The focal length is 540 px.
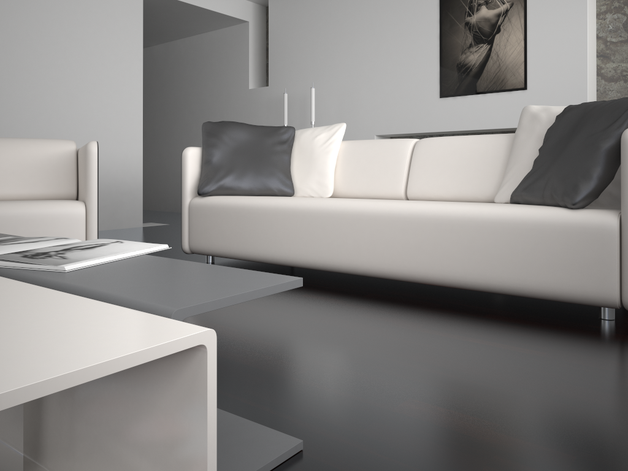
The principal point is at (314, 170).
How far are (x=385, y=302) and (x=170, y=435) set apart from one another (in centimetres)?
151

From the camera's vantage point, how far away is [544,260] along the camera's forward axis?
1.89 meters

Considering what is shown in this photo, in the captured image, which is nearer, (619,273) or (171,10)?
(619,273)

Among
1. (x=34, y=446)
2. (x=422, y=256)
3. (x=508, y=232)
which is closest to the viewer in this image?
(x=34, y=446)

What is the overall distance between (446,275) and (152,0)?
14.9 feet

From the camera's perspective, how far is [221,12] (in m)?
5.92

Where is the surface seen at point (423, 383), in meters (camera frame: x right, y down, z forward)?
(0.26, 0.51, 1.30)

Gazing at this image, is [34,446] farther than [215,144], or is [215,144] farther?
[215,144]

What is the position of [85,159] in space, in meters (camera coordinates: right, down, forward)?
(-1.06, -0.05, 2.50)

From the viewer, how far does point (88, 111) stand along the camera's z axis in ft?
15.5

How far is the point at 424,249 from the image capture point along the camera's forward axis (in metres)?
2.16

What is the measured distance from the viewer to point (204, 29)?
6559 mm

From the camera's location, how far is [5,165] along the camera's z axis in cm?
283

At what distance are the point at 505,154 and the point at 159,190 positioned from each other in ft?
18.4

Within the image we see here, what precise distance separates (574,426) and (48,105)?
445 centimetres

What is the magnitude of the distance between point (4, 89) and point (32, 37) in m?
0.49

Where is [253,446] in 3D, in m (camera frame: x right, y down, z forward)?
(-0.11, 0.50, 0.97)

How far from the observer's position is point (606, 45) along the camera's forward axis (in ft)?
13.7

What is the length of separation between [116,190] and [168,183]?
226 centimetres

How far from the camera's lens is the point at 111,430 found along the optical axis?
0.78 meters

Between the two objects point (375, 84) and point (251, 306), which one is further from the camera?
point (375, 84)

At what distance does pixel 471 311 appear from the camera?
6.49ft

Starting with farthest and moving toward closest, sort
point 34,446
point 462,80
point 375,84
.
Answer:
1. point 375,84
2. point 462,80
3. point 34,446
